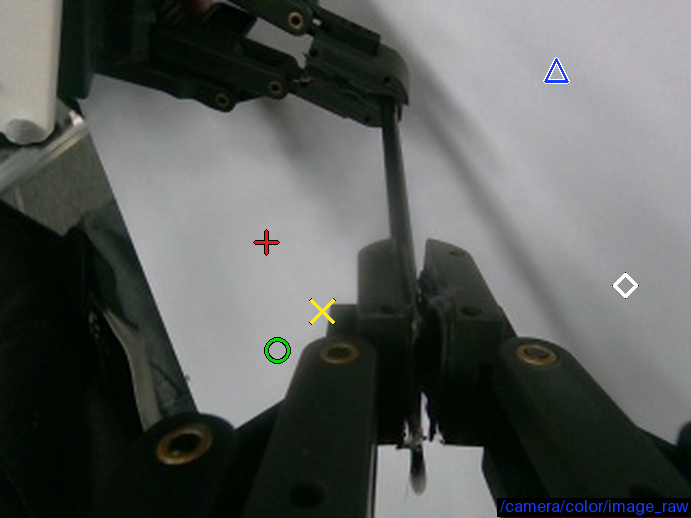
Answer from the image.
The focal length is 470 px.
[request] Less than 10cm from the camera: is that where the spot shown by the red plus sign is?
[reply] No
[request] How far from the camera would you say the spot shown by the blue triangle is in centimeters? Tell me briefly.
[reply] From the lens, the spot shown by the blue triangle is about 21.2cm away.
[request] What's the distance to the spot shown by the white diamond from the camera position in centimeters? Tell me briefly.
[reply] The spot shown by the white diamond sits 17.9cm from the camera.
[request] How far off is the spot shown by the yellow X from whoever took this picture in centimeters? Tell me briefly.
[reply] The spot shown by the yellow X lies at roughly 22.1cm from the camera.
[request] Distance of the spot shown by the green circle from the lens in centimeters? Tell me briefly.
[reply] Along the camera's viewing axis, the spot shown by the green circle is 22.3cm out.
